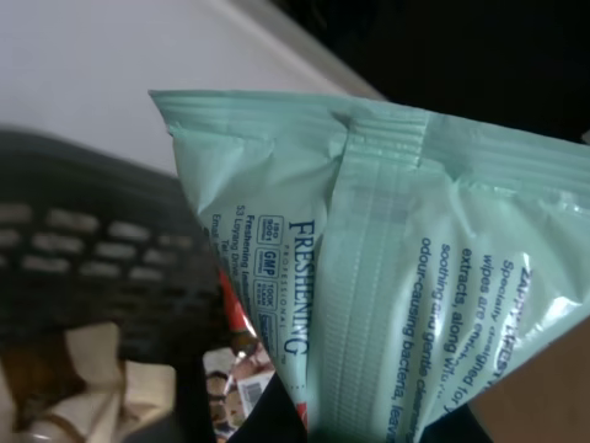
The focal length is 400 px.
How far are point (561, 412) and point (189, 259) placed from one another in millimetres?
727

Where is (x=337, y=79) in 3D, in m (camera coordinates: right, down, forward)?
(0.045, -0.149, 0.415)

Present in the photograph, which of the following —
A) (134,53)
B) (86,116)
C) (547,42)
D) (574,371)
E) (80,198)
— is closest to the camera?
(80,198)

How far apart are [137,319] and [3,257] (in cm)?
12.9

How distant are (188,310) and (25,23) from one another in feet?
0.836

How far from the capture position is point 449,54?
46.1 cm

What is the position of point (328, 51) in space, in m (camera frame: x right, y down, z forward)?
(0.037, -0.181, 0.422)

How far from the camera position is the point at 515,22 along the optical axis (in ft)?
1.456

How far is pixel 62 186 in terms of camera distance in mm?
243

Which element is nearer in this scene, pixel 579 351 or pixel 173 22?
pixel 173 22

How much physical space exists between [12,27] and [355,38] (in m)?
0.299

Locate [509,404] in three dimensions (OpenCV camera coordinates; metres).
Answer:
(0.415, 0.353, 0.733)

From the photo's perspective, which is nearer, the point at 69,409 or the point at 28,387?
the point at 69,409

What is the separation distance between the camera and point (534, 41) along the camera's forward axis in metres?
0.465

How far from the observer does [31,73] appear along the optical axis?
313mm

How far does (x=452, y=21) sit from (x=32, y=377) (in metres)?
0.531

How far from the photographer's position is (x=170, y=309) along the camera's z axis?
374 millimetres

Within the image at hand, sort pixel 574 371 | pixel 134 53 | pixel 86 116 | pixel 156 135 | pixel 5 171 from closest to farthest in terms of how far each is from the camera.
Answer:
pixel 5 171
pixel 134 53
pixel 86 116
pixel 156 135
pixel 574 371

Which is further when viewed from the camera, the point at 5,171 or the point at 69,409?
the point at 69,409

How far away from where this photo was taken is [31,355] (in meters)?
0.336

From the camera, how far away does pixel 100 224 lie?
0.898 ft

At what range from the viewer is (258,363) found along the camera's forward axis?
12.97 inches

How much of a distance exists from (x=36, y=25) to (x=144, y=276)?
192 mm
